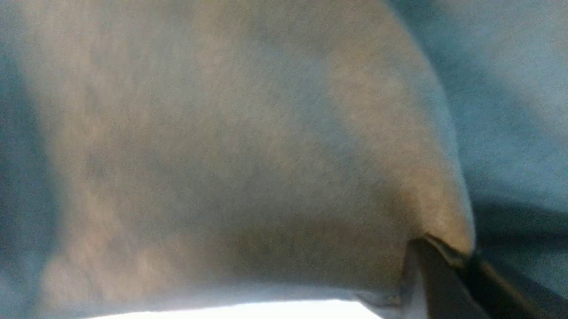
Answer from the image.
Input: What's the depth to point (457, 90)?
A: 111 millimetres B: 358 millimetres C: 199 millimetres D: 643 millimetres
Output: A: 111 millimetres
